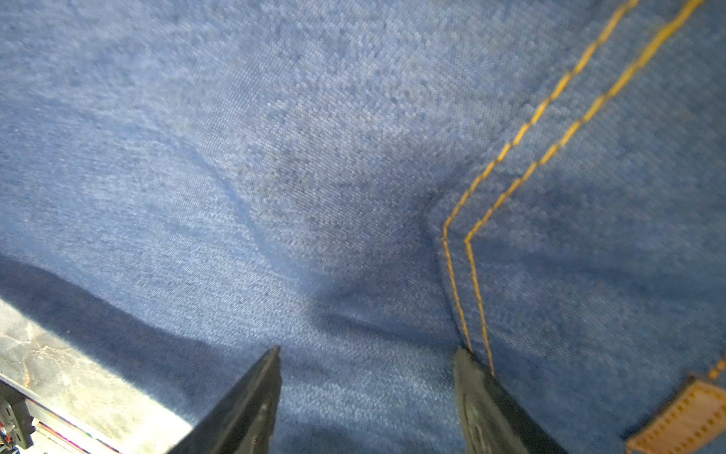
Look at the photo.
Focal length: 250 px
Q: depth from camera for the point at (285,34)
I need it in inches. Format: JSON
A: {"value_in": 2.8}
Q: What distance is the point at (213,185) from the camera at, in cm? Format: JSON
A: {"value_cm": 9.4}
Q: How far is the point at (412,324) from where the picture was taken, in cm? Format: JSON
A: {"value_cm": 9.9}
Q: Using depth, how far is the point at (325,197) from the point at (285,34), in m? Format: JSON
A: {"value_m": 0.044}
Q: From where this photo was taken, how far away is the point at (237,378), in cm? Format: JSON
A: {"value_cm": 13.5}
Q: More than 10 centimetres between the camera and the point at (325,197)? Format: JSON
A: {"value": false}
